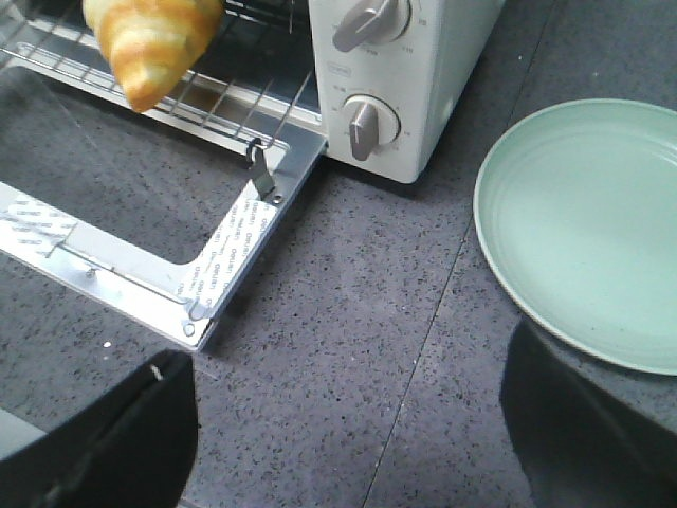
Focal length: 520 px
What distance separates the surface at [61, 303] from the surface at [164, 83] in cm?
15.7 cm

Please determine how far apart the surface at [200, 87] and the surface at [511, 220] are. Use cm.
23.5 cm

Distance from camera to the surface at [61, 303]: does it exceed 80 cm? True or false?
False

Is the surface at [77, 59] nearer to the point the photo was taken from than the surface at [259, 193]? True or false?
False

